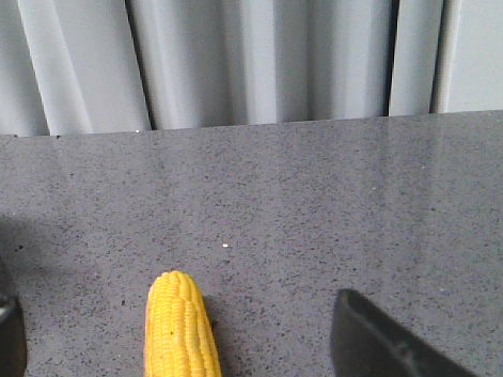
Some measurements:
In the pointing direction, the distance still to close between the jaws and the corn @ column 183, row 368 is 154 millimetres.
